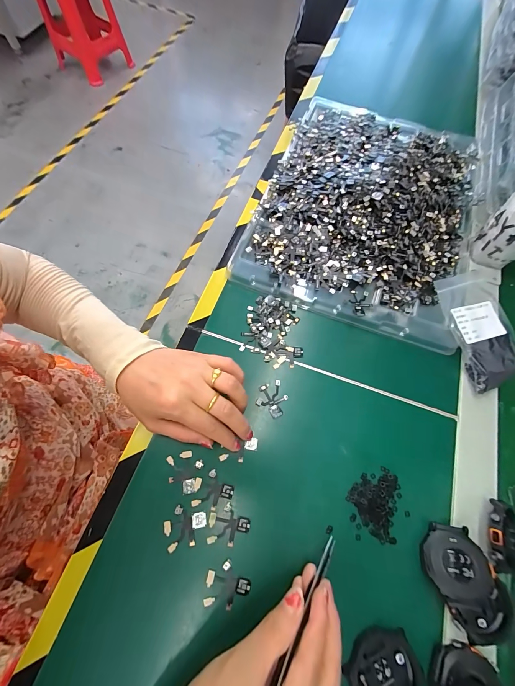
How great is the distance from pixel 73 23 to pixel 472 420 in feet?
8.587

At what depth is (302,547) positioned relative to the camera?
0.231m

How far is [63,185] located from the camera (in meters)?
1.456

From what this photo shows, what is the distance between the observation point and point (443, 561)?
221 mm

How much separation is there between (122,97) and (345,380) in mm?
2347

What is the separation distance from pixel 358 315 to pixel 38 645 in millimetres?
390

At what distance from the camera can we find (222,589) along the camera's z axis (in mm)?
221

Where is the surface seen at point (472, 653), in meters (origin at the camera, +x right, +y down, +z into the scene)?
(0.162, 0.234, 0.205)

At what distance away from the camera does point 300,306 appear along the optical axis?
31.5cm

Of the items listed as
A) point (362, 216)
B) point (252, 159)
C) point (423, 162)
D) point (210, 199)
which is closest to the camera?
point (362, 216)

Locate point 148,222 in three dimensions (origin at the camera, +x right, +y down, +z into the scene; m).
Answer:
(-0.570, -0.630, 1.426)

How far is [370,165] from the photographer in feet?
1.199

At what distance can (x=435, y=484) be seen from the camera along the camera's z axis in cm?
25.2

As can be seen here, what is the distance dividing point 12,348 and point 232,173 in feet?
5.321

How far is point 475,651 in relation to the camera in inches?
8.11

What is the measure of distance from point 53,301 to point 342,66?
2.938ft

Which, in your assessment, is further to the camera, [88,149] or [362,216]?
[88,149]

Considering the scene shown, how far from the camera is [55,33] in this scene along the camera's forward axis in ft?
5.206

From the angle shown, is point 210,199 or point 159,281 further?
point 210,199

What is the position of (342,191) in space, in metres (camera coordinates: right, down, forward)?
(0.106, -0.190, 0.341)

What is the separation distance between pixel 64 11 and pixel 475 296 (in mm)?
2553

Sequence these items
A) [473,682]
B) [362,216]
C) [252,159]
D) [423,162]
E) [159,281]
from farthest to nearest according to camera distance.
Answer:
1. [252,159]
2. [159,281]
3. [423,162]
4. [362,216]
5. [473,682]

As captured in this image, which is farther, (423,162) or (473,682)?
(423,162)
